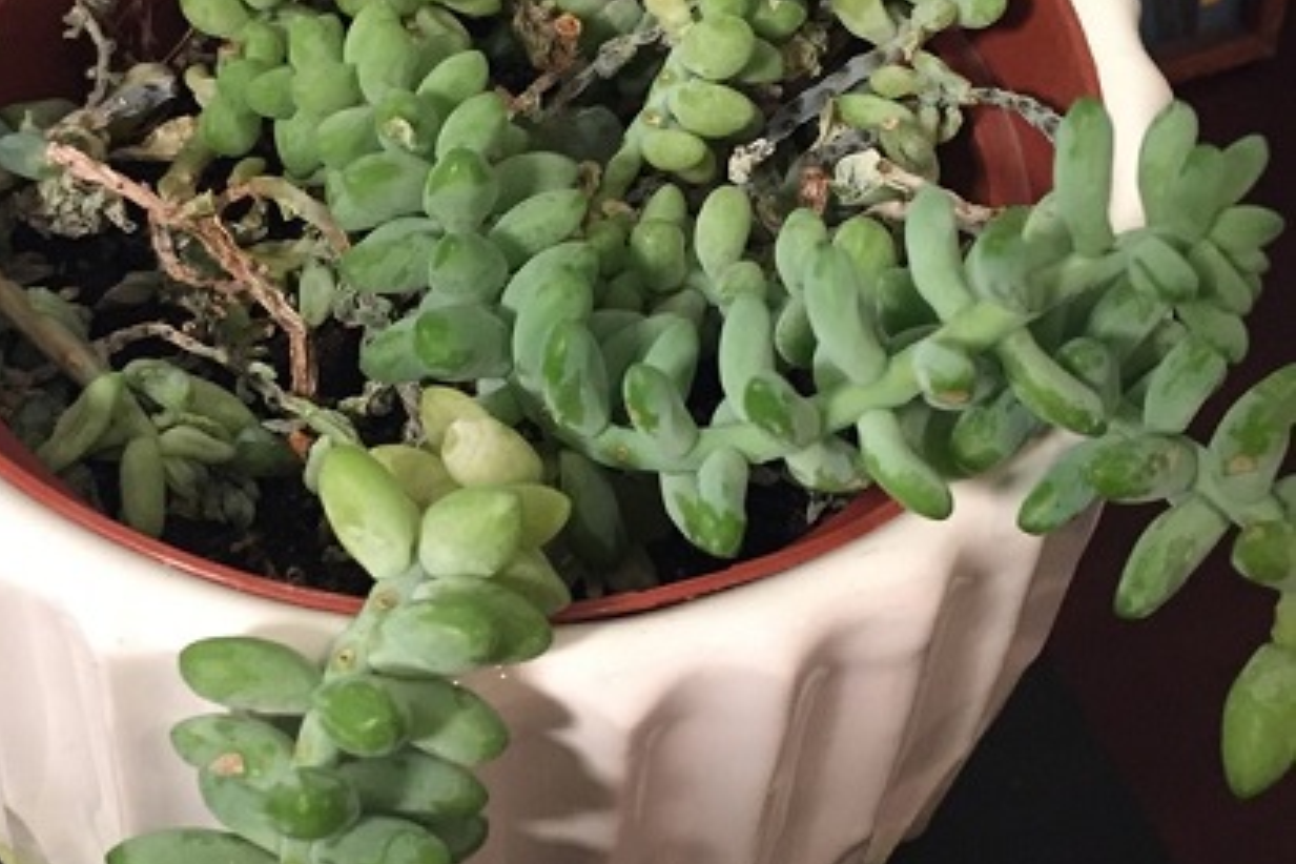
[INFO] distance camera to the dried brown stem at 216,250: 43.8 cm
